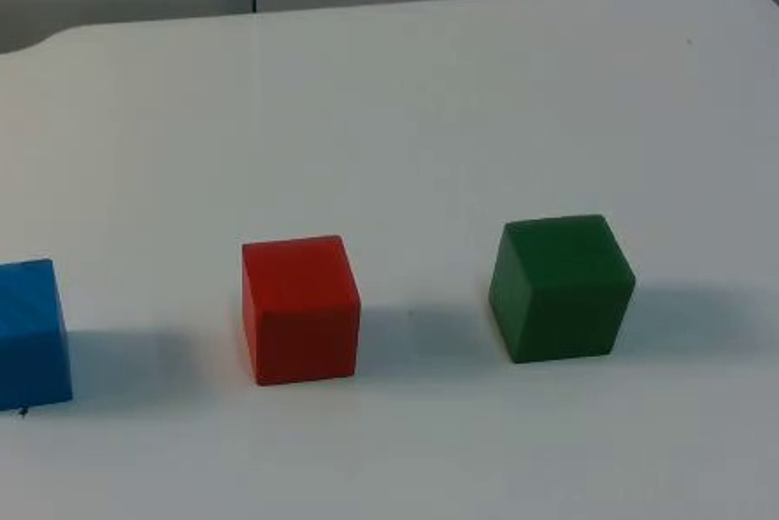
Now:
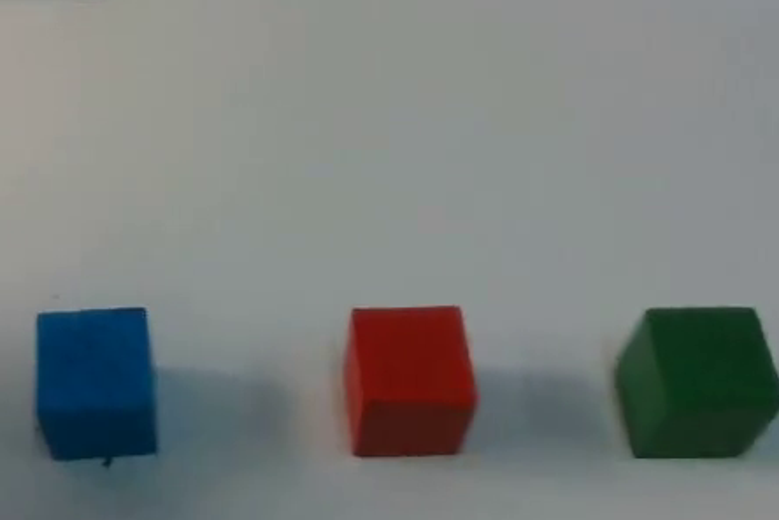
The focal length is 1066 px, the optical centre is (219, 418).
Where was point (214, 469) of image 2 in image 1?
[127, 408]
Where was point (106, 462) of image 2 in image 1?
[22, 411]
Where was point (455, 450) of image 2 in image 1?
[351, 371]
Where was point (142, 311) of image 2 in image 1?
[48, 261]
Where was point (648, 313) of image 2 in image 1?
[507, 227]
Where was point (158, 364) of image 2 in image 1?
[69, 328]
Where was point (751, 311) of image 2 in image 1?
[601, 217]
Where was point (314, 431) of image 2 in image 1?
[220, 369]
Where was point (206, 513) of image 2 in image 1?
[121, 444]
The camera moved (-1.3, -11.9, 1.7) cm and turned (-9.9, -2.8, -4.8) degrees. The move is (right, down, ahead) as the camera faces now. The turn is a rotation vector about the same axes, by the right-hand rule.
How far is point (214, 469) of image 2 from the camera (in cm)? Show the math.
In image 1: (127, 408)
Lens distortion: small
Corrected for the turn = (127, 408) rotated by (9.9, 2.8, 4.8) degrees = (187, 216)
Shift in y = 216 - 469 = -253 px
Pixels from centre = 216 - 418 = -202 px
Depth = (focal length · move down - pixels from centre · move ahead) / shift = (1066 · (-11.9) - (-202) · 1.7) / (-253) = (-12685.4 - (-343.4)) / (-253) = -12342 / (-253) = 48.8 cm
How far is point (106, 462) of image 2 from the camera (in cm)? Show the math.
In image 1: (22, 411)
Lens distortion: small
Corrected for the turn = (22, 411) rotated by (9.9, 2.8, 4.8) degrees = (82, 211)
Shift in y = 211 - 462 = -251 px
Pixels from centre = 211 - 418 = -207 px
Depth = (focal length · move down - pixels from centre · move ahead) / shift = (1066 · (-11.9) - (-207) · 1.7) / (-251) = (-12685.4 - (-351.9)) / (-251) = -12333.5 / (-251) = 49.1 cm
